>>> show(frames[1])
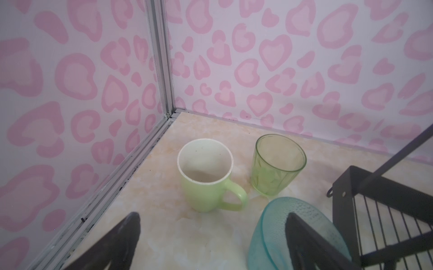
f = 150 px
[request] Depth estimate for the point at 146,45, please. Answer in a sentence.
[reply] In camera coordinates, the point at 146,45 has a depth of 38.7 cm.
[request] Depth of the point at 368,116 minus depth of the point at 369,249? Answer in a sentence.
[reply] The additional distance from the camera to the point at 368,116, beyond the point at 369,249, is 15.1 cm.
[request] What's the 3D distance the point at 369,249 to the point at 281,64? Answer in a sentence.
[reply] The Euclidean distance from the point at 369,249 to the point at 281,64 measures 37.1 cm.
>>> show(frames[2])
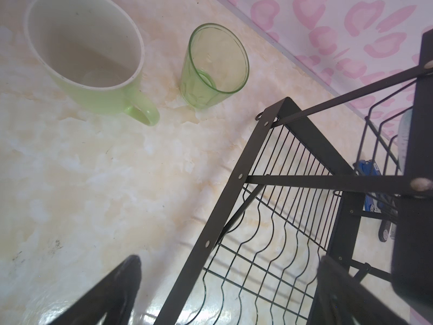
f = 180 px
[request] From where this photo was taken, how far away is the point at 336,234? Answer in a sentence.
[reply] The point at 336,234 has a depth from the camera of 37.6 cm.
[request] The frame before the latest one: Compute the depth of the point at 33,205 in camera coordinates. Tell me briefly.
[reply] The point at 33,205 sits 23.2 cm from the camera.
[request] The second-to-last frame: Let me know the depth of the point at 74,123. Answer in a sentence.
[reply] Measured from the camera, the point at 74,123 is 26.4 cm away.
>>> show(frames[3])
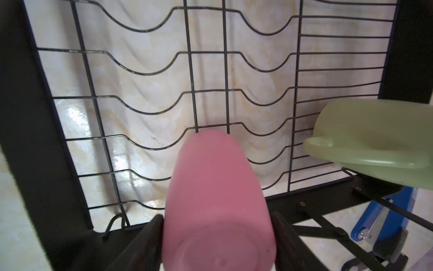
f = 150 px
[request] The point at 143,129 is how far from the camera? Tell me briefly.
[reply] The point at 143,129 sits 17.3 cm from the camera.
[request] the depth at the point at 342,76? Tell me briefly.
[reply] The depth of the point at 342,76 is 22.0 cm.
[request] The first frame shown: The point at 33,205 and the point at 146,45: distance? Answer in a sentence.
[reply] The real-world distance between the point at 33,205 and the point at 146,45 is approximately 36.9 cm.
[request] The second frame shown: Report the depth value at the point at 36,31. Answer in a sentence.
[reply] From the look of it, the point at 36,31 is 15.1 cm from the camera.
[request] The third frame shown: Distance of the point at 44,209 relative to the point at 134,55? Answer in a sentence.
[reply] Measured point to point, the point at 134,55 and the point at 44,209 are 14.3 cm apart.
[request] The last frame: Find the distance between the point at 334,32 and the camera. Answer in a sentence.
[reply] Measured from the camera, the point at 334,32 is 20.0 cm away.
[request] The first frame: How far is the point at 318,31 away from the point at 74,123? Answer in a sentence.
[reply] The distance from the point at 318,31 to the point at 74,123 is 51.2 cm.
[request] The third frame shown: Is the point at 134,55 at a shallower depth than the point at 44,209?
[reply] nope
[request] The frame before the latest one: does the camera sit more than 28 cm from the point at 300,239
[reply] yep
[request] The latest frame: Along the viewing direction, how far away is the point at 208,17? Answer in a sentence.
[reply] From the look of it, the point at 208,17 is 16.0 cm from the camera.
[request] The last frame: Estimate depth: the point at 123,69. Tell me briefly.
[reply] The point at 123,69 sits 15.4 cm from the camera.
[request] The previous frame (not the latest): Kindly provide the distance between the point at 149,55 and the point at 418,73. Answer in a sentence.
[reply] The direct distance between the point at 149,55 and the point at 418,73 works out to 31.0 cm.
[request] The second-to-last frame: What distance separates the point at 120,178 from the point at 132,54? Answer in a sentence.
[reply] The segment joining the point at 120,178 and the point at 132,54 has a length of 14.4 cm.
